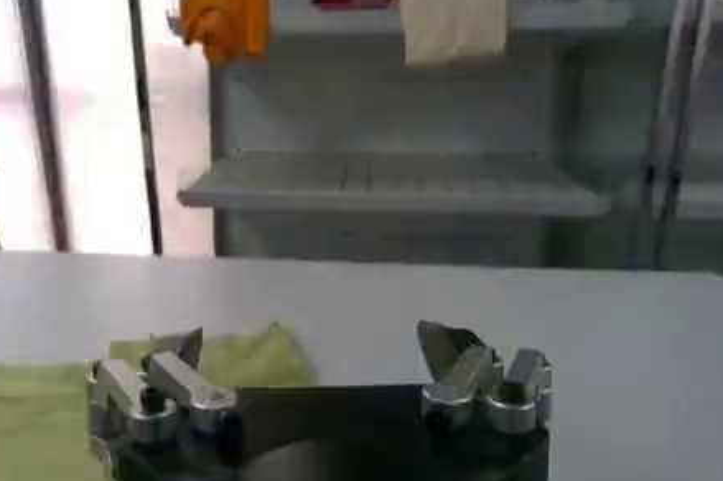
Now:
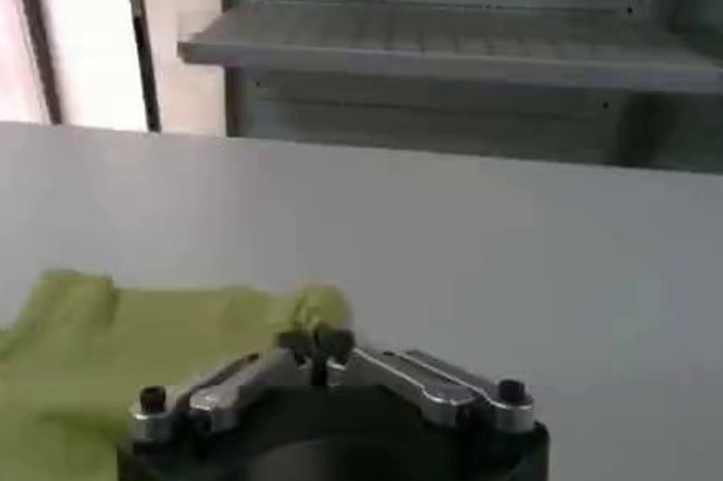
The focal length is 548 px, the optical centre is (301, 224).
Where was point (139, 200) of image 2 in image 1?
[166, 294]
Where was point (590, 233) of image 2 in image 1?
[436, 301]
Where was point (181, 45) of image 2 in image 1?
[180, 192]
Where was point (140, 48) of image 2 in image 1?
[150, 195]
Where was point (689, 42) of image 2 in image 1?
[575, 176]
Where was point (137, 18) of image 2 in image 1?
[148, 171]
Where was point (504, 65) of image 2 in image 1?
[431, 199]
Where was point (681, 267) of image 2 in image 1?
[482, 316]
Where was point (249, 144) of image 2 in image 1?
[234, 260]
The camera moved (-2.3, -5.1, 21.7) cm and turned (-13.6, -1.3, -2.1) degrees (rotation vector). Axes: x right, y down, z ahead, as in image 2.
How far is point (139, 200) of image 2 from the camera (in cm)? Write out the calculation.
Same point in image 1: (166, 294)
Lens distortion: small
Without the rotation = (166, 294) rotated by (13.6, 1.3, 2.1) degrees = (179, 159)
Shift in y = 159 - 200 = -41 px
Pixels from centre = 159 - 224 = -65 px
Depth = (focal length × move down - pixels from centre × move ahead) / shift = (548 × (-5.1) - (-65) × 21.7) / (-41) = (-2794.8 - (-1410.5)) / (-41) = -1384.3 / (-41) = 33.8 cm
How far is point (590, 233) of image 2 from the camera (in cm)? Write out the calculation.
Same point in image 1: (436, 301)
Lens distortion: small
Without the rotation = (436, 301) rotated by (13.6, 1.3, 2.1) degrees = (448, 175)
Shift in x = 448 - 590 = -142 px
Pixels from centre = 448 - 301 = 147 px
Depth = (focal length × move right - pixels from centre × move ahead) / shift = (548 × (-2.3) - 147 × 21.7) / (-142) = (-1260.4 - 3189.9) / (-142) = -4450.3 / (-142) = 31.3 cm
